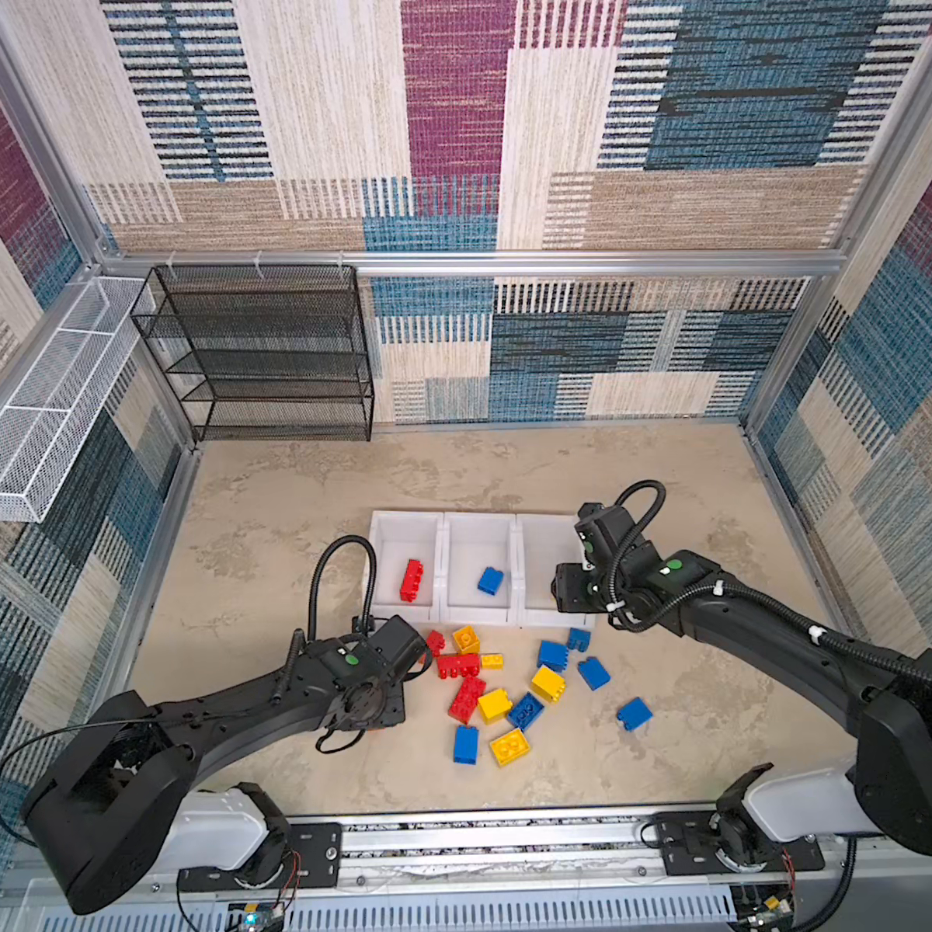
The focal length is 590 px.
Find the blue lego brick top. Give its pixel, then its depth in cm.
(578, 640), 90.7 cm
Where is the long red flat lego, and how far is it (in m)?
(452, 665), 0.878 m
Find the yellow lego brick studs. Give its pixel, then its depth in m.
(467, 642), 0.894 m
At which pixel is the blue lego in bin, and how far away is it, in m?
(491, 580), 0.996 m
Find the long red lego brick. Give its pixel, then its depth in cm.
(413, 569), 99.3 cm
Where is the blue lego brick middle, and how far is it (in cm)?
(594, 676), 89.3 cm
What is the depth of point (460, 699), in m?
0.857
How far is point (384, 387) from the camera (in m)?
1.190
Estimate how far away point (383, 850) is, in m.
0.763
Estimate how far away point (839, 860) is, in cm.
73.9
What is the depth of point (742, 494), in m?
1.121
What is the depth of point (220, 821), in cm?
56.8
